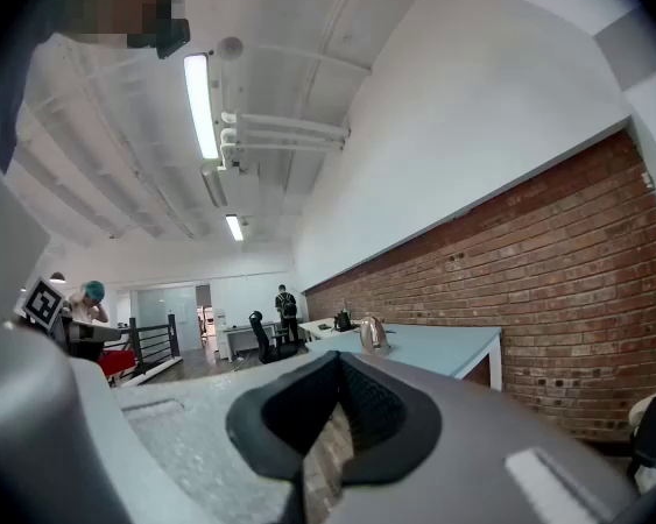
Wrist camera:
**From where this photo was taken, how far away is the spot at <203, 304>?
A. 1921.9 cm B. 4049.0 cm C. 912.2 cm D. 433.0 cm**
D

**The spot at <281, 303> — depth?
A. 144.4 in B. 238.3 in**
A

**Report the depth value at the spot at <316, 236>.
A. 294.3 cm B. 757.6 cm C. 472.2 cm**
A

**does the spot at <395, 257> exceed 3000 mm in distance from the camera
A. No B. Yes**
A

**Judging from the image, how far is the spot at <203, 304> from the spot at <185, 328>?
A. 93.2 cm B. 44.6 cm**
A

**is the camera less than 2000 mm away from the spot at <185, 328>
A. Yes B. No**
B

